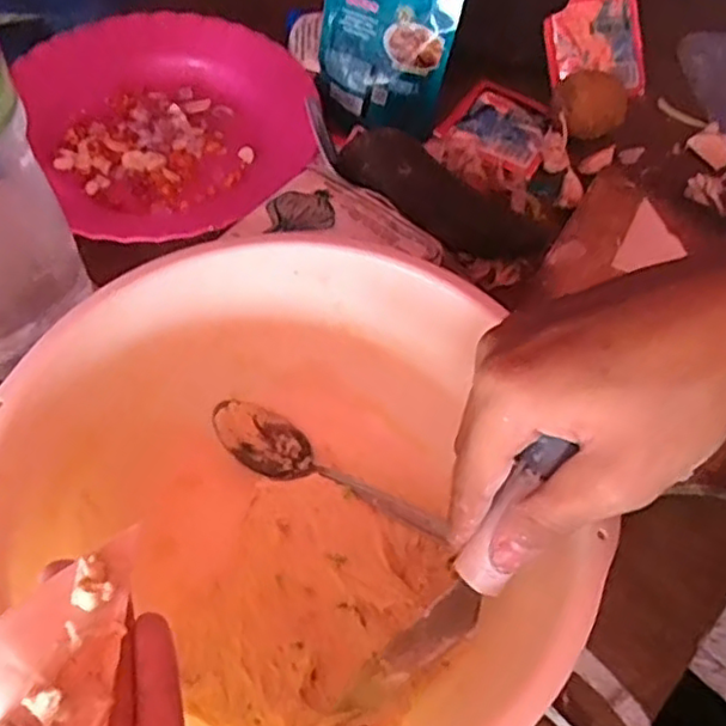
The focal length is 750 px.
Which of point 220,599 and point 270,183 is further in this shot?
point 270,183

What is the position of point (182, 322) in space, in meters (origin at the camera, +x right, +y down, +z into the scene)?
(-0.088, -0.020, 0.366)

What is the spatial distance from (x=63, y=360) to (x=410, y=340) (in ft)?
0.539

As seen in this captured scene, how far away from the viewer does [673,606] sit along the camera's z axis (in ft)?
1.243

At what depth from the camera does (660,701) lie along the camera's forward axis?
1.165ft

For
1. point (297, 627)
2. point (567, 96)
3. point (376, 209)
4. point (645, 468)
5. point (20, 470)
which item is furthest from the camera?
point (567, 96)

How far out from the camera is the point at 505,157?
1.774ft

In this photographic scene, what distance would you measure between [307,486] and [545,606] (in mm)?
137

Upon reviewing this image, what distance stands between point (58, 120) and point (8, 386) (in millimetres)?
298

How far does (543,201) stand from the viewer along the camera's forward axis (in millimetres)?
516

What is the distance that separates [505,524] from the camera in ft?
0.883

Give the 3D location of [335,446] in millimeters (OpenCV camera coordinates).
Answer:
(-15, 47, 416)

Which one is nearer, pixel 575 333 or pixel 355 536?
pixel 575 333

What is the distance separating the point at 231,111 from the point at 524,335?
0.372 m

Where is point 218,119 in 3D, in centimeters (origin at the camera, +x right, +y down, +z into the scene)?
(-10.4, -17.5, 54.3)

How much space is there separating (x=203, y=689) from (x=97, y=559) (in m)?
0.123

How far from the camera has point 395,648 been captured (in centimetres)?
30.2

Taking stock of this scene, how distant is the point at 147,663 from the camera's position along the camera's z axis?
23.2 cm

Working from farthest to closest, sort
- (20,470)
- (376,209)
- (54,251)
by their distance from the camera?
(376,209) → (54,251) → (20,470)

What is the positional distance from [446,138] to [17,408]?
36.2cm

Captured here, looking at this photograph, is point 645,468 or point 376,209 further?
point 376,209

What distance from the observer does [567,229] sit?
0.495 m

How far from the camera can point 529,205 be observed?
51.4 centimetres
